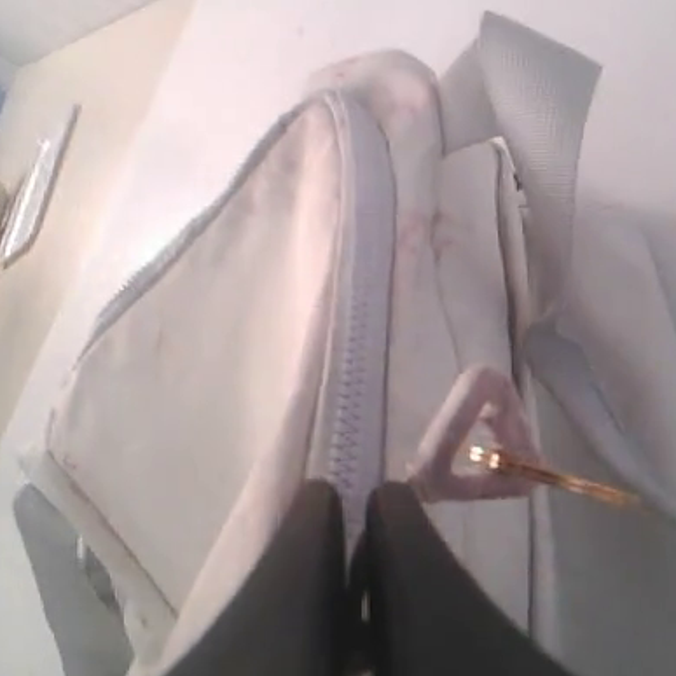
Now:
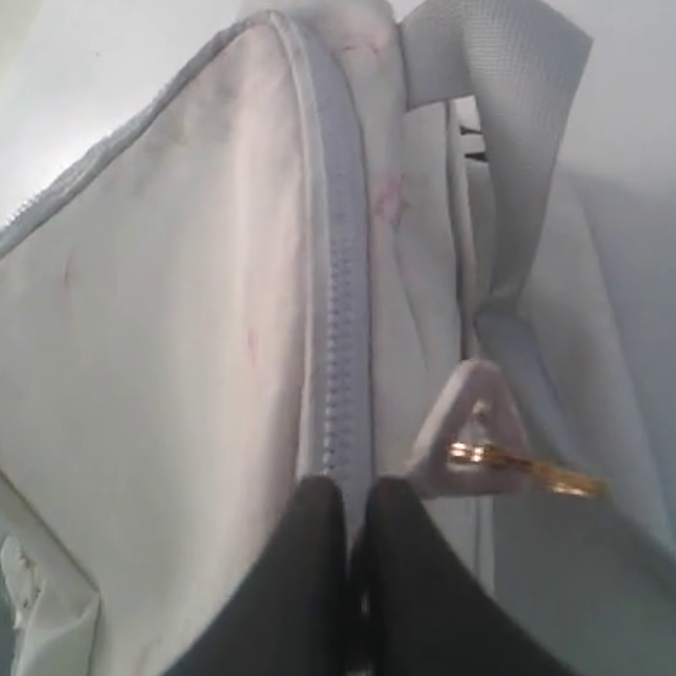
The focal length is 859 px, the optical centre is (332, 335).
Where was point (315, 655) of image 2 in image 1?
on the gripper
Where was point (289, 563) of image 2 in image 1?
on the gripper
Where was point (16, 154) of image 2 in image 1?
[130, 245]
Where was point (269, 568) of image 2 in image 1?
on the gripper
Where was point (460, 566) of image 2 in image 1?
on the gripper
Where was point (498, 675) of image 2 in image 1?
on the gripper
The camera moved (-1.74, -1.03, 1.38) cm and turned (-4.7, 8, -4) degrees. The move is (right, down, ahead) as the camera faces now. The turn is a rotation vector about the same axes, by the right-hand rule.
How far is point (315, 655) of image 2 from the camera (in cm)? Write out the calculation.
Match in image 1: it moves with the camera, so can't triangulate
Estimated depth ~ 7.7 cm
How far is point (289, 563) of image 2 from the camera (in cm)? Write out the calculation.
Match in image 1: it moves with the camera, so can't triangulate
Estimated depth ~ 9.3 cm
